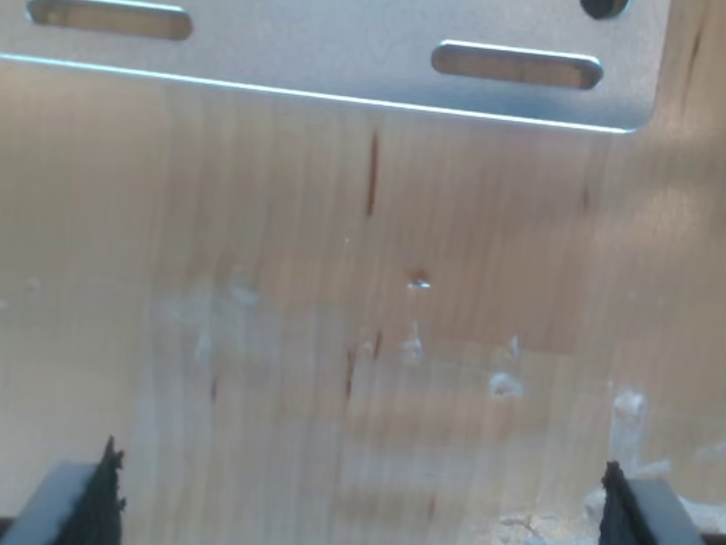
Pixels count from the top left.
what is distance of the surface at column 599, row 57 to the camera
15.6 cm.
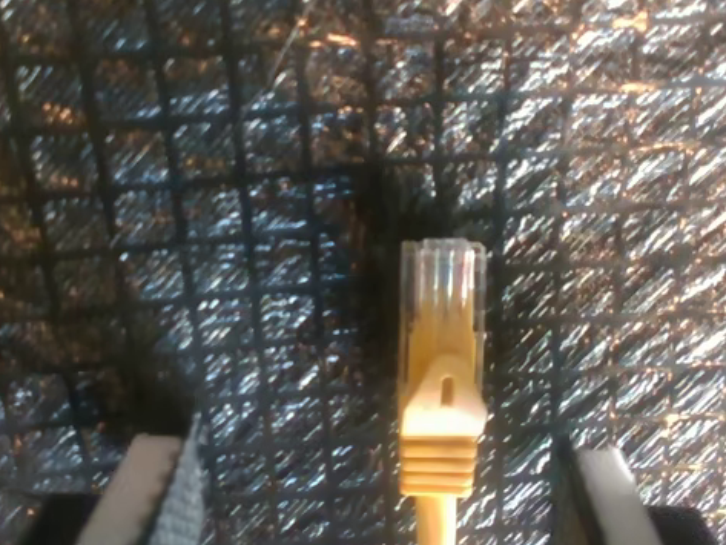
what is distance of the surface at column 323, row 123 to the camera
12.3 cm.
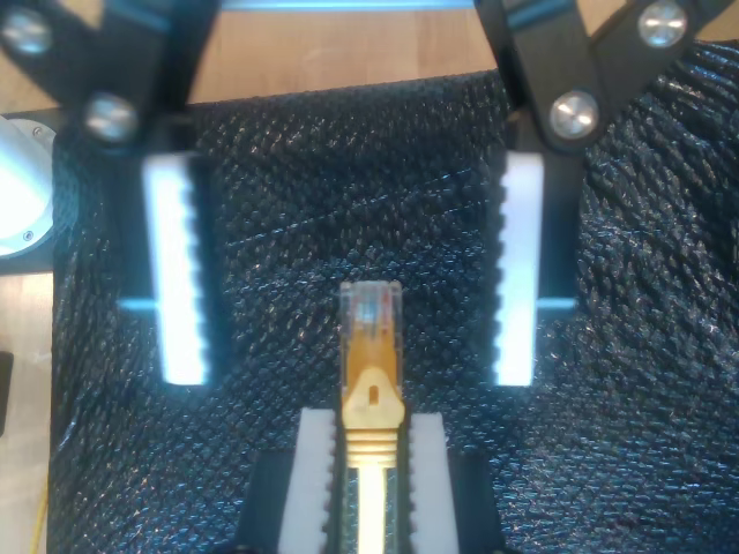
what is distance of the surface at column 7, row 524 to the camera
55.5 cm.
